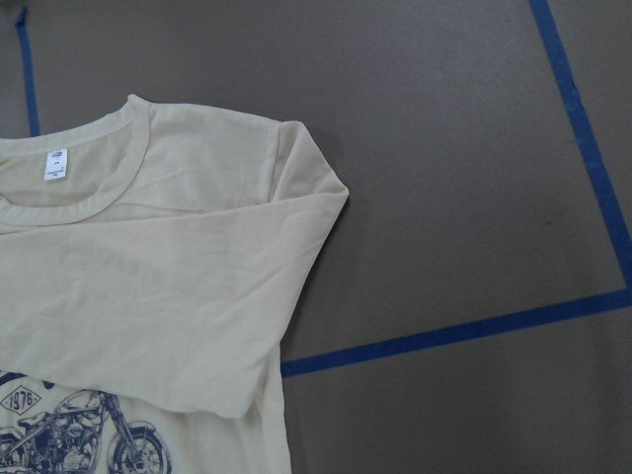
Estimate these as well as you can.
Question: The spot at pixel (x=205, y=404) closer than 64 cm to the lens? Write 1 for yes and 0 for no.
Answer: 1

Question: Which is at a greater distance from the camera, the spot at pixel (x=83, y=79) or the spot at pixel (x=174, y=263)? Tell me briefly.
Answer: the spot at pixel (x=83, y=79)

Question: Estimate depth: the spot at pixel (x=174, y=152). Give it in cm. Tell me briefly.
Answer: 34.9 cm, roughly.

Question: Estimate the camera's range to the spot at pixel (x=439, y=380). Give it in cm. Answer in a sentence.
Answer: Its depth is about 28.0 cm.

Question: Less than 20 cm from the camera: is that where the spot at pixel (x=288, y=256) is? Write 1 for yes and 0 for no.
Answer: 0

